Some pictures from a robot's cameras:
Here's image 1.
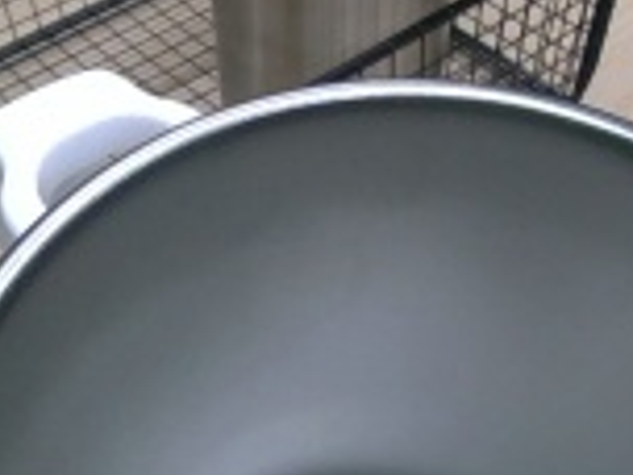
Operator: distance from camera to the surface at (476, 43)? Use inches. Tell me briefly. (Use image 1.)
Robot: About 16.7 inches.
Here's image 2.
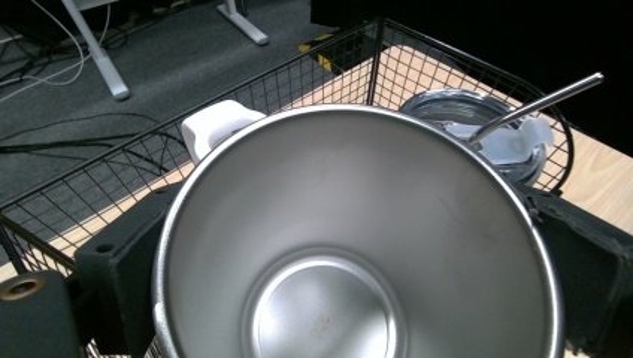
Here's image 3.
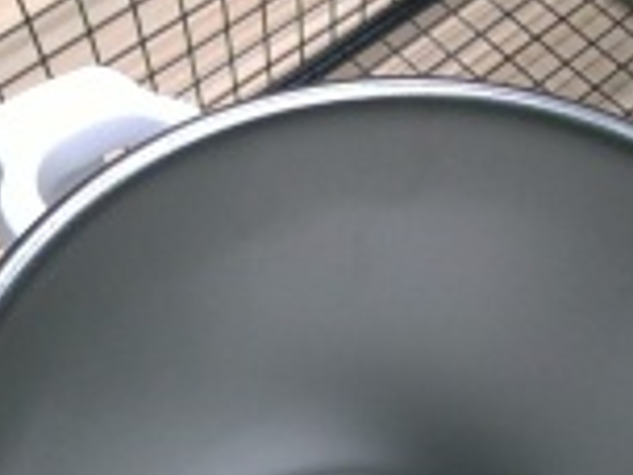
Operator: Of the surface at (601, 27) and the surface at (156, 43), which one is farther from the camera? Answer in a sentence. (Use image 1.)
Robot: My answer is the surface at (156, 43).
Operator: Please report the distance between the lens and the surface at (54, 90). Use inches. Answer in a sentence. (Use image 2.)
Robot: I'd estimate 57.8 inches.
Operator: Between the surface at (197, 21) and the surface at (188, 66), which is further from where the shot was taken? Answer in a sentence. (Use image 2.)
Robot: That's the surface at (197, 21).
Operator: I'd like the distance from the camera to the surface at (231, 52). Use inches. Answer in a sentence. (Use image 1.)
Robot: I'd say 13.0 inches.
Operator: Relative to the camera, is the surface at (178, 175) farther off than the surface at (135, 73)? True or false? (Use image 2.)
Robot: False.
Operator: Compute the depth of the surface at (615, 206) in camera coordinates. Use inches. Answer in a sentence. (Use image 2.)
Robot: It's 14.4 inches away.
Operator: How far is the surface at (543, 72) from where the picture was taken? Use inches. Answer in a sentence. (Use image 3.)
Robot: It's about 11.4 inches away.
